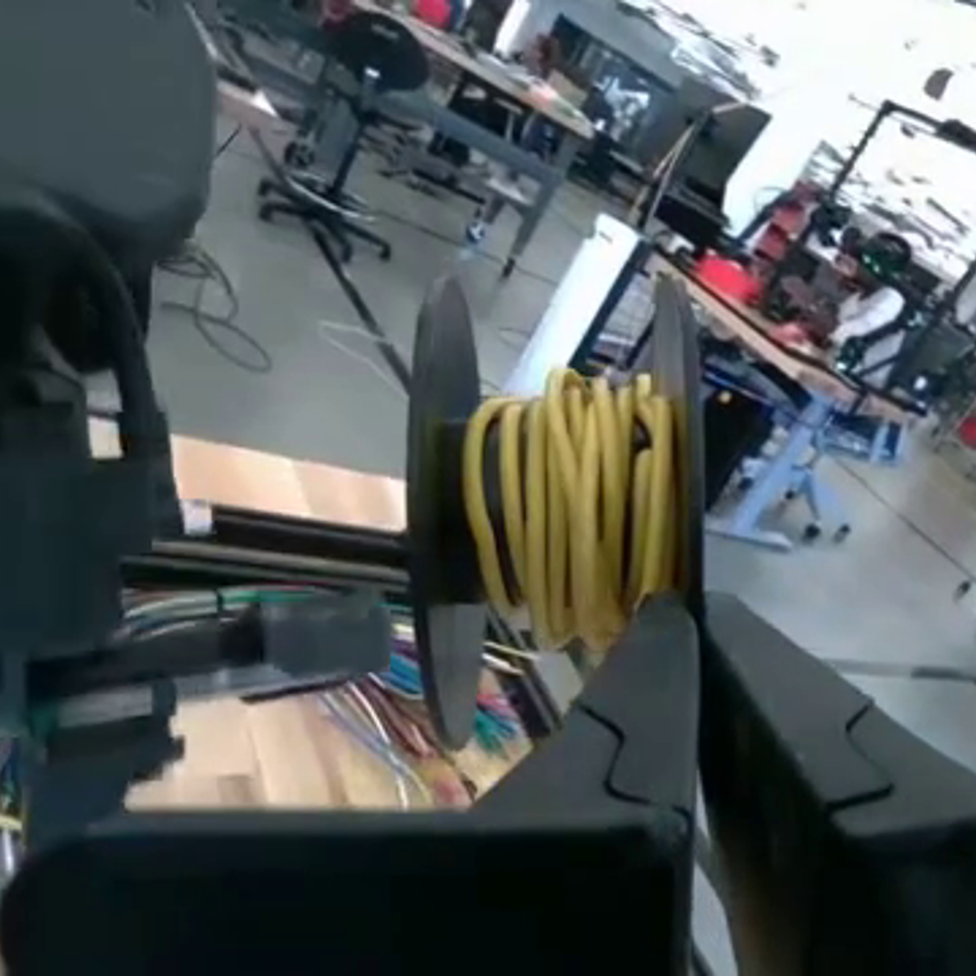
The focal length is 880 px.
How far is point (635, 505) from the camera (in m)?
0.118
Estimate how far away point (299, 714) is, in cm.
49.3
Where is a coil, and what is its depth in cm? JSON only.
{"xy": [573, 511], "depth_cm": 11.7}
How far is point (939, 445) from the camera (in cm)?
497.0
